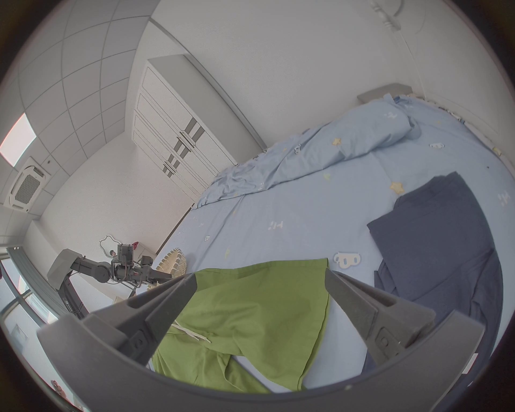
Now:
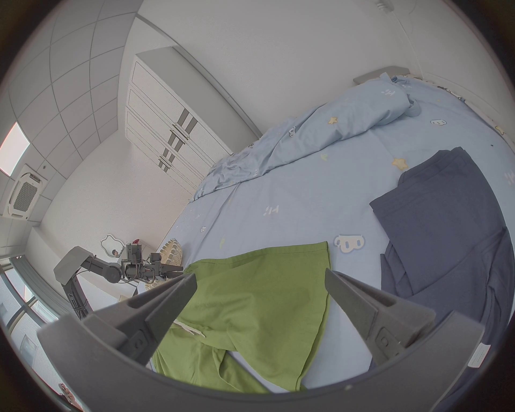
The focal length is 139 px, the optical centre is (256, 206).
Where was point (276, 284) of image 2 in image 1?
[280, 295]
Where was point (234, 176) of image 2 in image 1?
[239, 188]
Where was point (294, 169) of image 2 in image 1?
[298, 187]
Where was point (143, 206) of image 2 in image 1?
[145, 209]
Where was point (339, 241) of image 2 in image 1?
[338, 258]
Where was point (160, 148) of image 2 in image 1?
[165, 154]
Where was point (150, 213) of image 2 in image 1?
[151, 217]
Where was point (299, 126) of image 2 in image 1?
[304, 144]
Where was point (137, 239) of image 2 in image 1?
[137, 241]
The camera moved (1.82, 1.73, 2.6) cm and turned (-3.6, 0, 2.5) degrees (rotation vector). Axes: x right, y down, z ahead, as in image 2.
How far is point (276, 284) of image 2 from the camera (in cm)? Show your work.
Same point in image 1: (280, 295)
Lens distortion: too large to triangulate
Estimated depth ~ 22.4 cm
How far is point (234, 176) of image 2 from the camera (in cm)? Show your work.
Same point in image 1: (239, 188)
Lens distortion: small
With the camera's turn undone = (239, 188) rotated by (3.6, 0, -2.5) degrees = (238, 180)
Parallax in x = 238 - 234 = 4 px, too small to triangulate
Estimated depth ~ 74.5 cm
